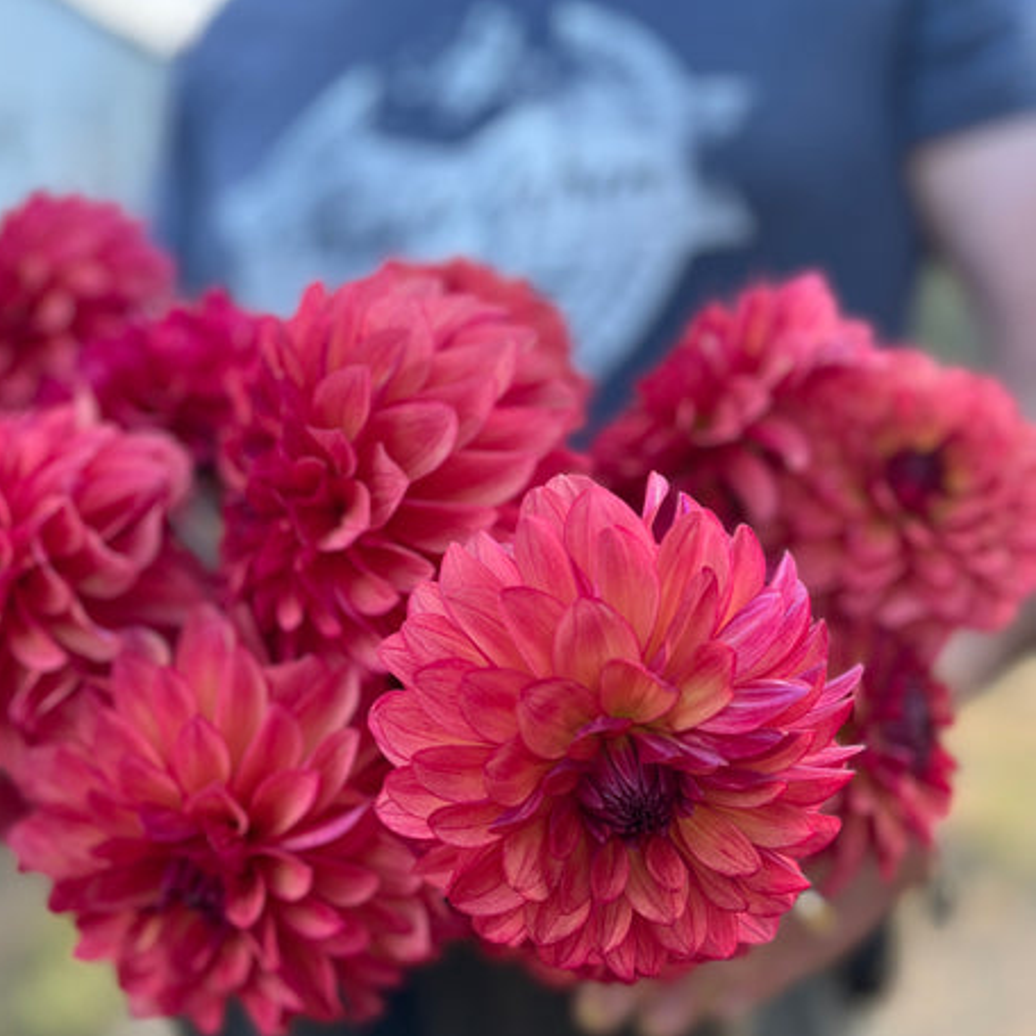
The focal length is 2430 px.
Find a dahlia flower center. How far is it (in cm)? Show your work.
Location: (630, 796)
Endpoints: (580, 787), (680, 805)
Span in the image = sqrt((680 - 580)^2 + (805 - 787)^2) = 102 px
Actual span ≈ 3.1 cm
Distance from the camera = focal length * actual span / span in the image = 2430 * 3.1 / 102 = 73.9 cm
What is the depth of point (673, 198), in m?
1.464
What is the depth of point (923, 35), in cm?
144.6
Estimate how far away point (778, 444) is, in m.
0.928
